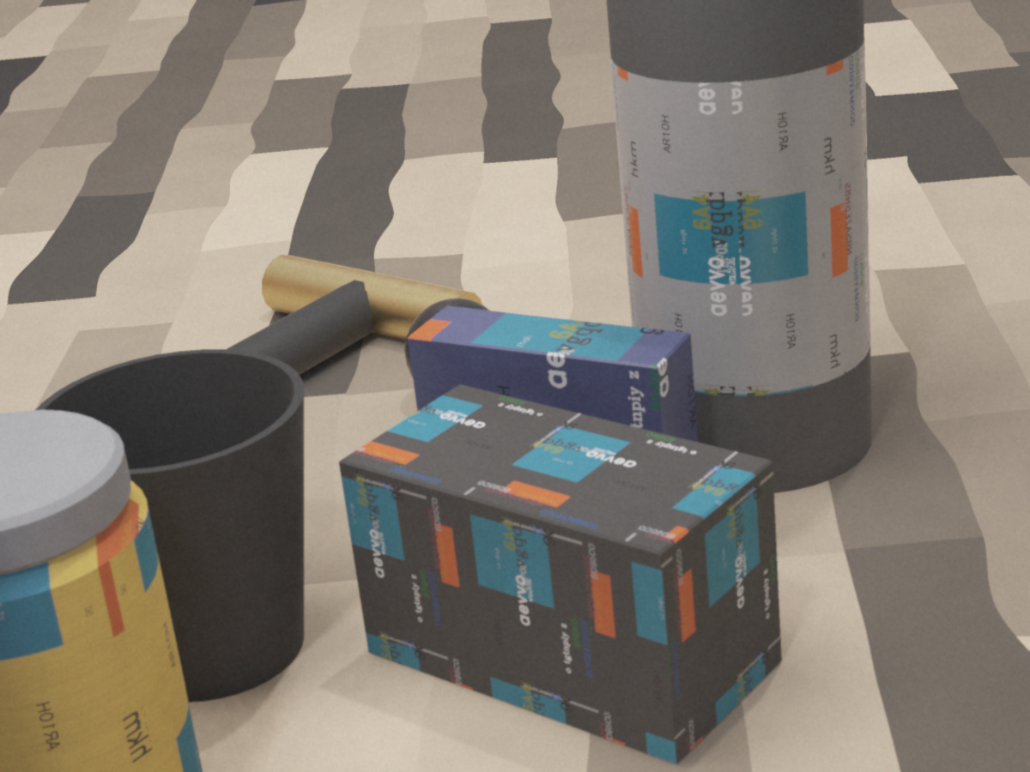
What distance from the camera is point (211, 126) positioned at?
117.2cm

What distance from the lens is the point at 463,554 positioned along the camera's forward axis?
56.8 cm

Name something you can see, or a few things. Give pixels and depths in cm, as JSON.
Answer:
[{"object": "box", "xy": [568, 565], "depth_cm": 54.2}]

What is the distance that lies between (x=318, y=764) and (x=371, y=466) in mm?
91

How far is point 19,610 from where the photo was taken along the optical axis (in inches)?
18.57

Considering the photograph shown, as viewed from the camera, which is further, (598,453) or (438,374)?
(438,374)

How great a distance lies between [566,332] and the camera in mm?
652

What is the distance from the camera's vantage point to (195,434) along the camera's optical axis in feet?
2.087

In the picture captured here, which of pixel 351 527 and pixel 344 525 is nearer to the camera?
pixel 351 527

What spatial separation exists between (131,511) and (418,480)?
10.0 cm

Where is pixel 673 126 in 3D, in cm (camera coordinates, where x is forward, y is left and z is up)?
(63.6, -5.3, 8.7)

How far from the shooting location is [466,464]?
0.575 m

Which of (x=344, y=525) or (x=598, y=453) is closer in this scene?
(x=598, y=453)

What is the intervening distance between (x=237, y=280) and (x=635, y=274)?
307 mm

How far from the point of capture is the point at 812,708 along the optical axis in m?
0.567

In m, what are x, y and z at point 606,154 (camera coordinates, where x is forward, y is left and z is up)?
(1.049, -0.051, 0.128)

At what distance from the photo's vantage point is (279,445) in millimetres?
574

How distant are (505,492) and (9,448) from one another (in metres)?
0.143
